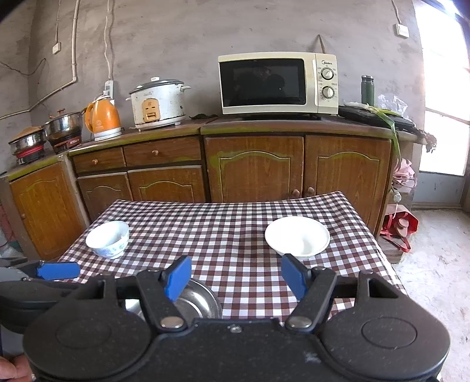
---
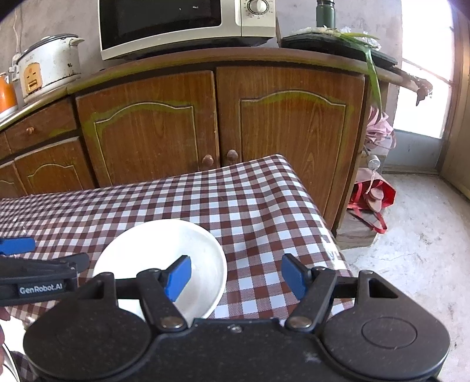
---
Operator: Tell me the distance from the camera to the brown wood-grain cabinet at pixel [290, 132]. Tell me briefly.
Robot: The depth is 0.498 m.
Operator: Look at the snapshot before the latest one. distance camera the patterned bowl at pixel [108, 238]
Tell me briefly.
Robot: It's about 0.536 m away.
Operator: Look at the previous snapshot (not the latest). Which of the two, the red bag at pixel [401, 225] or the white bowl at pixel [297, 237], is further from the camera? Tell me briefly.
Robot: The red bag is further away.
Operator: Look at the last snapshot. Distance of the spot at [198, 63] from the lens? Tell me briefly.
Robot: It's about 0.389 m away.
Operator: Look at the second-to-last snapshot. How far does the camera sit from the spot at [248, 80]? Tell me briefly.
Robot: About 0.735 m from the camera.
